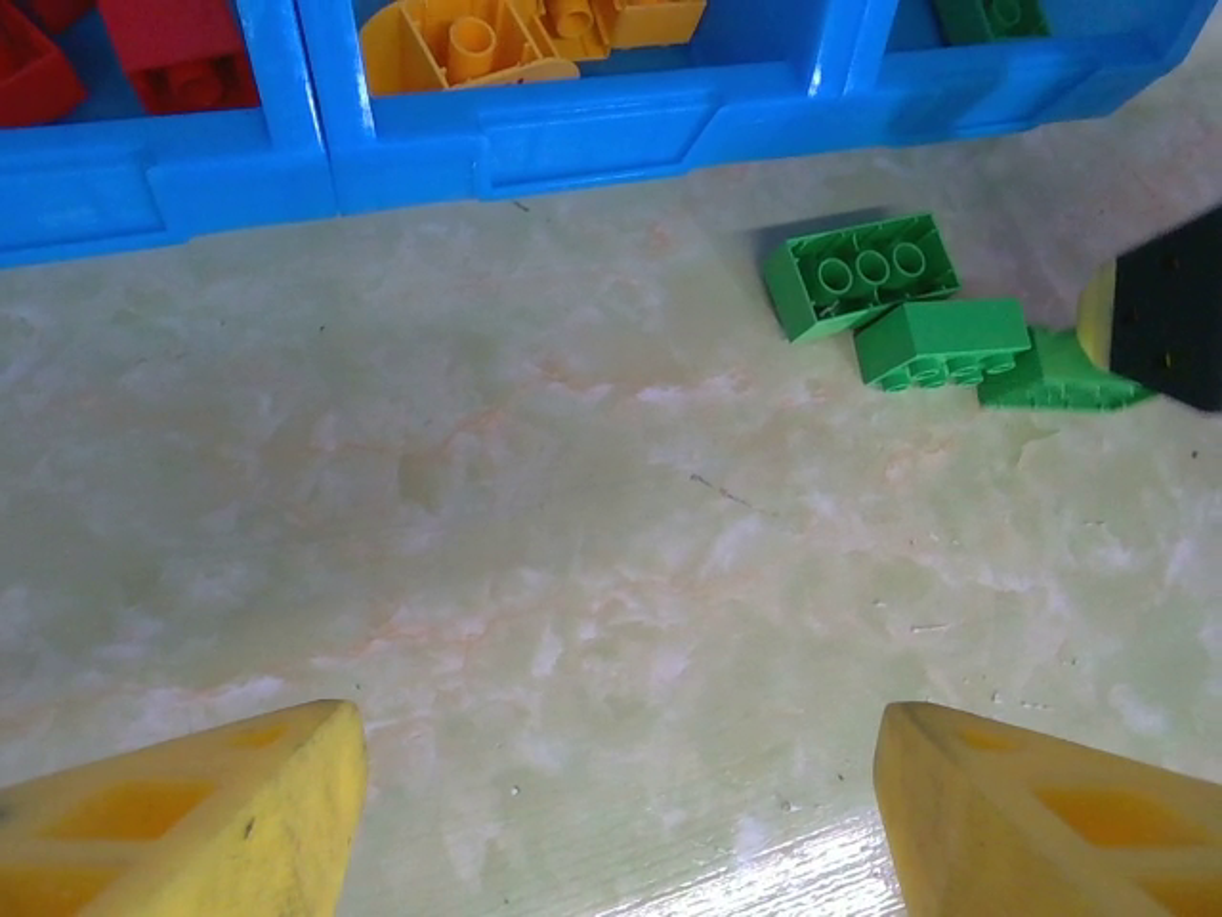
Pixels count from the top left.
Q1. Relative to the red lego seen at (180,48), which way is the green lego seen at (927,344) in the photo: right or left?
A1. right

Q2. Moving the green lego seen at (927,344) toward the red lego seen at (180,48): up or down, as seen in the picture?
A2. up

